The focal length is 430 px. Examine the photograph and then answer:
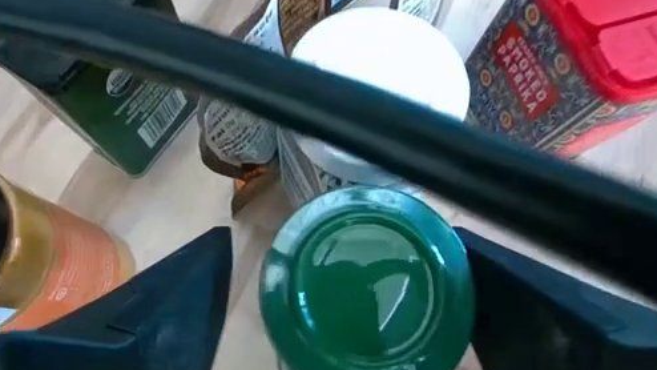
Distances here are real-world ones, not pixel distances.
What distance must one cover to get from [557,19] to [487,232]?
96 millimetres

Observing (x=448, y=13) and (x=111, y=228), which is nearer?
(x=111, y=228)

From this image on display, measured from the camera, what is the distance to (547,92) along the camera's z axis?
16.9 centimetres

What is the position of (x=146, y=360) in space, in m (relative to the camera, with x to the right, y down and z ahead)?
(-0.026, 0.025, 0.060)

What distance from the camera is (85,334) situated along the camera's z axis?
2.18 inches

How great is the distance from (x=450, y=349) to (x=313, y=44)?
0.075 metres

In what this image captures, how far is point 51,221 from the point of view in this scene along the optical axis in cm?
12.6

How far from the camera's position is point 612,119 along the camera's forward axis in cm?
16.0

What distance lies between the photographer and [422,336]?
0.086 meters

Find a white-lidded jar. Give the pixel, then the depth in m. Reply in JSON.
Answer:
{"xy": [379, 63], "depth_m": 0.106}

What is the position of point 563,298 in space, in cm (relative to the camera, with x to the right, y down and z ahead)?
(3.7, 1.8, 7.0)

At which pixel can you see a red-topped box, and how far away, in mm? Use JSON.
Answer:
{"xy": [592, 43], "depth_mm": 146}

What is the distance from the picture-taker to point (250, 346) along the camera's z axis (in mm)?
183

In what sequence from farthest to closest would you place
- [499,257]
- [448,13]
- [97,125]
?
[448,13]
[97,125]
[499,257]

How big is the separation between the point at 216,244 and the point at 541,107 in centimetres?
14.4

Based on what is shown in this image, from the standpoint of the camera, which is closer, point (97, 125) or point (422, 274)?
point (422, 274)

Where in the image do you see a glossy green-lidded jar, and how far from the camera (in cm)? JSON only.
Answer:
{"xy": [369, 278], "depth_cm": 8.8}

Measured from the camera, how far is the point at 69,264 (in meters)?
0.131

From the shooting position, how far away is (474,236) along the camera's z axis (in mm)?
100

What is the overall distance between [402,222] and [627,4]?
12.5 centimetres
